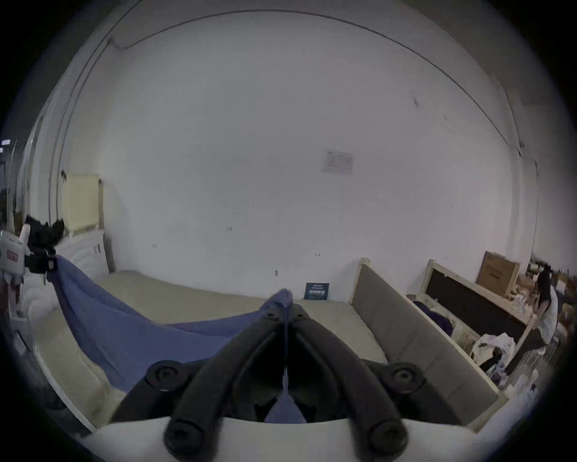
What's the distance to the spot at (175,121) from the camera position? Depth: 35.5 inches.
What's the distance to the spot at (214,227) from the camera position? Depth: 42.7 inches.
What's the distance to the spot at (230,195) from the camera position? Depth: 41.5 inches.
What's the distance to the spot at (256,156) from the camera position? Depth: 40.1 inches.
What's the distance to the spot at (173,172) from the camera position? Depth: 38.7 inches.
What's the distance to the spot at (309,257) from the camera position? Depth: 46.3 inches.
